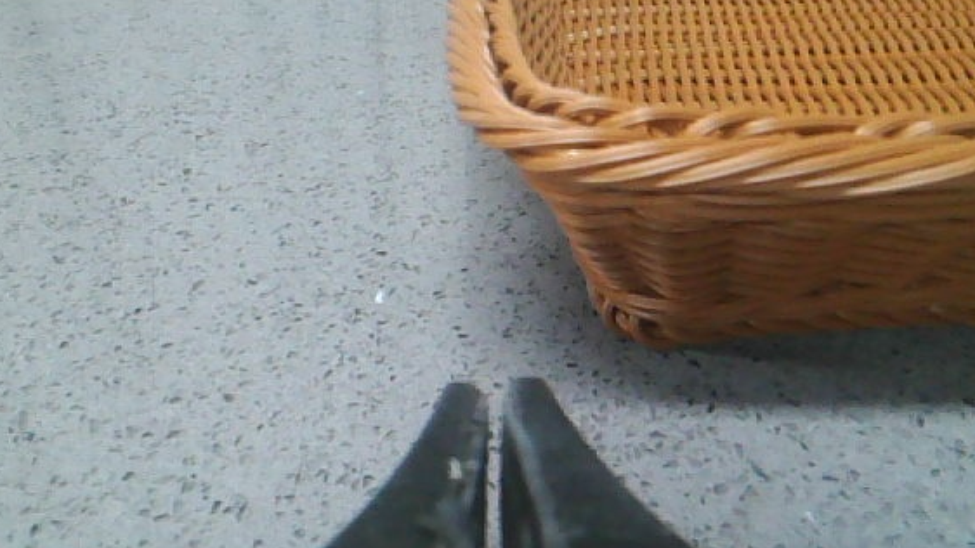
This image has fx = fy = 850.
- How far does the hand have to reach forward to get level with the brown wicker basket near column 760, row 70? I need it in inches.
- The gripper's remaining advance to be level with the brown wicker basket near column 760, row 70 is 7.8 in.
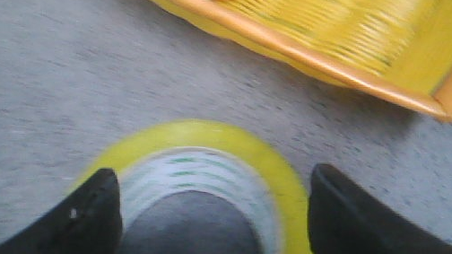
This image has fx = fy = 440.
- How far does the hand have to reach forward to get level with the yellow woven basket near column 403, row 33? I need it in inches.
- The gripper's remaining advance to be level with the yellow woven basket near column 403, row 33 is 7.7 in.
